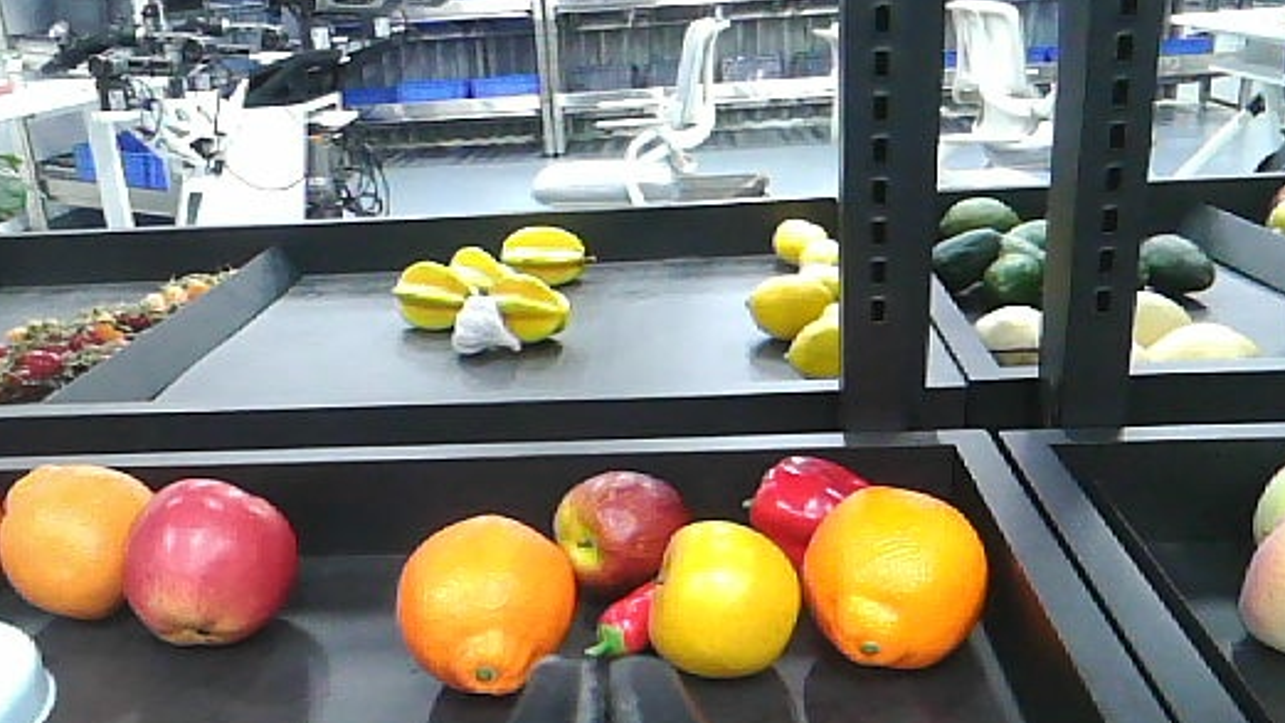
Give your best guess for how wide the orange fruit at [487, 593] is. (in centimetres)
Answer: 8.9 centimetres
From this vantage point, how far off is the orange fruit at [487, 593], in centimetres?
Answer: 60.7 centimetres
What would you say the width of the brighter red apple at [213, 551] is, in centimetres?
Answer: 9.3 centimetres
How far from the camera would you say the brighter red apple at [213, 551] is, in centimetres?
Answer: 67.4 centimetres
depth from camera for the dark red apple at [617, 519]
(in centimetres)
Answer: 69.7 centimetres
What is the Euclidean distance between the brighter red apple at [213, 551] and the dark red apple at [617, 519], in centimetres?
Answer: 22.4 centimetres
